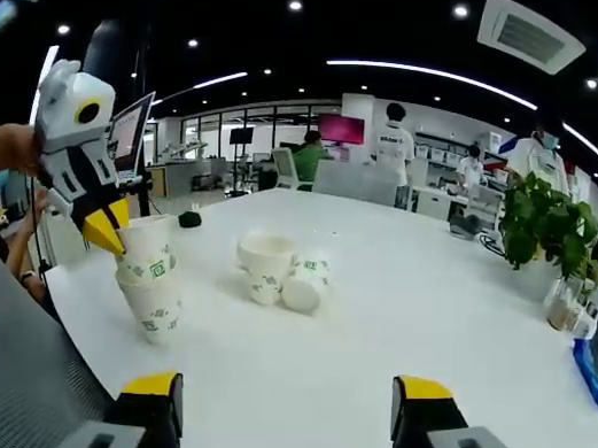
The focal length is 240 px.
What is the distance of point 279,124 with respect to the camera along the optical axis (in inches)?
210.48

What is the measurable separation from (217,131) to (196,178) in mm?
1272

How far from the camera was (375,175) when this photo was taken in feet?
3.94

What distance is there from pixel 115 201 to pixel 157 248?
0.07m

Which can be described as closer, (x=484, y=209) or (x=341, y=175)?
(x=341, y=175)

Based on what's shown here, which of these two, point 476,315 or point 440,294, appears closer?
point 476,315

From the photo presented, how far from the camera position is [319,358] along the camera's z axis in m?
0.24

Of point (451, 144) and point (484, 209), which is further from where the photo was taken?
point (451, 144)

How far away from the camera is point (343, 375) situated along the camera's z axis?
219mm

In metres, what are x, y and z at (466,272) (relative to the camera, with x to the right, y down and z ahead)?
(0.424, 0.104, 0.496)

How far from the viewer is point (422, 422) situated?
5.6 cm

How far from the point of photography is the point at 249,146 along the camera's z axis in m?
5.46

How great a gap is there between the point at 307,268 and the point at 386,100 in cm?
523.7

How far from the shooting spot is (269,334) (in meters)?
0.27

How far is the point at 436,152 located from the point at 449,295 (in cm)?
468.6

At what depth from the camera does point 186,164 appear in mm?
4774

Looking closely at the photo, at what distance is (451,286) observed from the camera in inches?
16.78

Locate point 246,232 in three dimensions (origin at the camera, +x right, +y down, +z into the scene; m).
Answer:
(-0.138, 0.021, 0.624)

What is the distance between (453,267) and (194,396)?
61.7 cm

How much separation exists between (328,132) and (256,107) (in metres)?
3.10

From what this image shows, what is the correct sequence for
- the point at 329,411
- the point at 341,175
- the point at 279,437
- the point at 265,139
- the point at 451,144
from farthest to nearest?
the point at 265,139 > the point at 451,144 > the point at 341,175 > the point at 329,411 > the point at 279,437

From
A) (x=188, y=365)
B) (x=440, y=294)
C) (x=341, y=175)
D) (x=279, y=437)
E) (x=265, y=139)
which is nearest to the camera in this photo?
(x=279, y=437)

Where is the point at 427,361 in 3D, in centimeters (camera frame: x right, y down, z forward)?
(16.4, 16.2, 23.5)
